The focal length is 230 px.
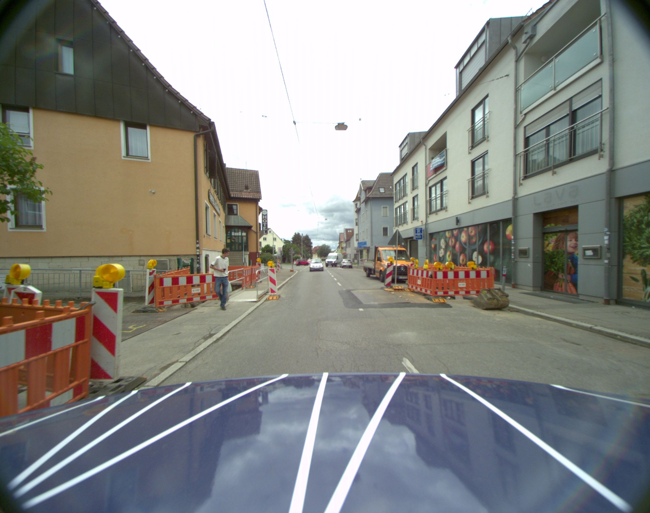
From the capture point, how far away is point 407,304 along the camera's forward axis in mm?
7905

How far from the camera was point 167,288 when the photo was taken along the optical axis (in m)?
6.81

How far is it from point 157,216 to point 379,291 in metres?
10.1

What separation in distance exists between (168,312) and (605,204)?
535 inches

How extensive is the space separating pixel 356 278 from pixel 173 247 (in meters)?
12.5

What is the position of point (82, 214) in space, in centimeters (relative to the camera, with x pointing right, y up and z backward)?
(-874, 161, -818)

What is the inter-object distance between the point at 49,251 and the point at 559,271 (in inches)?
717

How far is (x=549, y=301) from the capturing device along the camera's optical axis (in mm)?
7841

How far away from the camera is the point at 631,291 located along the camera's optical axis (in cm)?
625

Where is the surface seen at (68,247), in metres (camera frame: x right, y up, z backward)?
(-9.12, 0.42, -8.07)

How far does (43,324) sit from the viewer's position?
2.44 meters

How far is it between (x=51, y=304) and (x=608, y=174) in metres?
17.1

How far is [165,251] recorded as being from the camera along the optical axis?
29.7 ft

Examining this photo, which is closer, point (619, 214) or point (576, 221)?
point (619, 214)

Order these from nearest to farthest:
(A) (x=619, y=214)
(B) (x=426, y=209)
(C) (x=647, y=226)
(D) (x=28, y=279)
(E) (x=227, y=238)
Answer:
(C) (x=647, y=226), (A) (x=619, y=214), (D) (x=28, y=279), (B) (x=426, y=209), (E) (x=227, y=238)

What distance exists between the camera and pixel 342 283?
14.4m

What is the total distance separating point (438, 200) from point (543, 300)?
10003mm

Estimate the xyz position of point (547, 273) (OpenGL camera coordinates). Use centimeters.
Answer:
(860, -55, -887)

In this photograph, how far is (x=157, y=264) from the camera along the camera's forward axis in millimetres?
9019

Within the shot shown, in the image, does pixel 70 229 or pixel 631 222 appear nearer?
pixel 631 222

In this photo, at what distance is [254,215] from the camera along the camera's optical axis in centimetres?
2312

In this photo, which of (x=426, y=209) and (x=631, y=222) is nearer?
(x=631, y=222)

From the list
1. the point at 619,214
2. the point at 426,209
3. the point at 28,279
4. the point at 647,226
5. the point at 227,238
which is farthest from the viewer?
the point at 227,238
